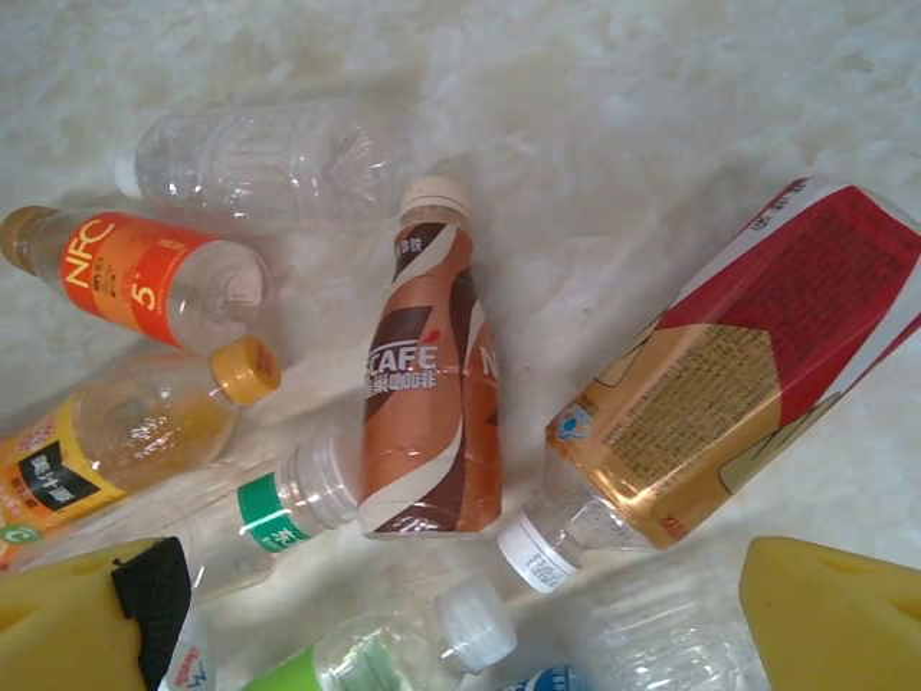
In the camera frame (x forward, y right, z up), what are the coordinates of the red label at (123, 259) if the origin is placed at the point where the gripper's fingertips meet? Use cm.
(16.9, -15.8, 7.8)

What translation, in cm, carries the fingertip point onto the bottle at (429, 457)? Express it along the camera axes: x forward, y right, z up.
(11.8, -1.2, -0.4)

